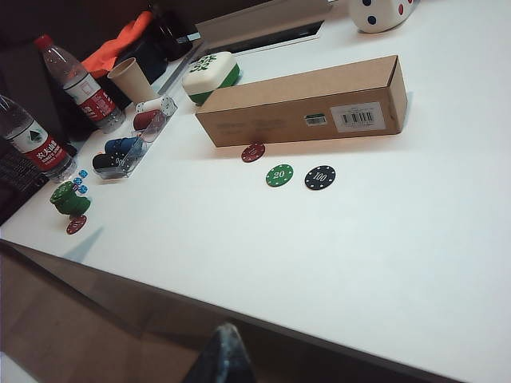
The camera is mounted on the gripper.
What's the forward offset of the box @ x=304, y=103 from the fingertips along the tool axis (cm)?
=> 38.4
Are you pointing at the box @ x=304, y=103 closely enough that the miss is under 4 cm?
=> no
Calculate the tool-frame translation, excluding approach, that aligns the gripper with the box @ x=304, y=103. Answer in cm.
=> right 5.7, then down 6.3
